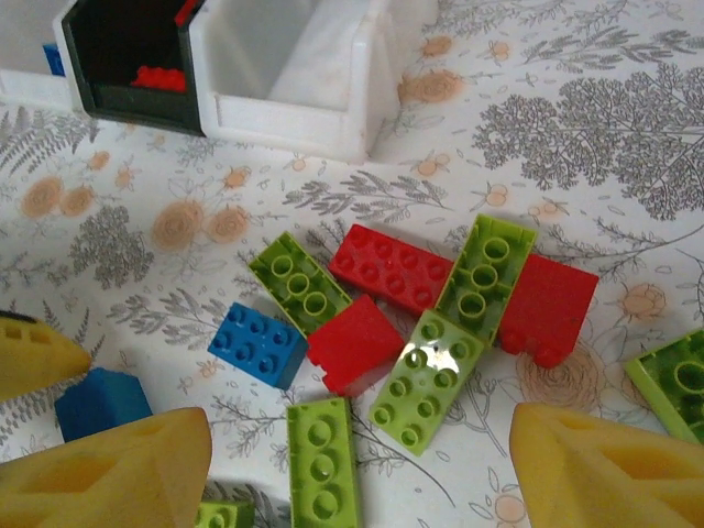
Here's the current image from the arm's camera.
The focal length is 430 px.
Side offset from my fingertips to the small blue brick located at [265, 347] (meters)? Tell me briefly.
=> 0.048 m to the left.
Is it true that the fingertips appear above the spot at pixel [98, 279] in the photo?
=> No.
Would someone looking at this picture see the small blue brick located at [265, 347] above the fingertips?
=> Yes.
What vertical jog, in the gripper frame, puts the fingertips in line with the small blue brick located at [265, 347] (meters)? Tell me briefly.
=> Move 0.067 m down.
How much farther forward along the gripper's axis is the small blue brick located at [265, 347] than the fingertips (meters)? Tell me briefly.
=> About 0.122 m, forward only.
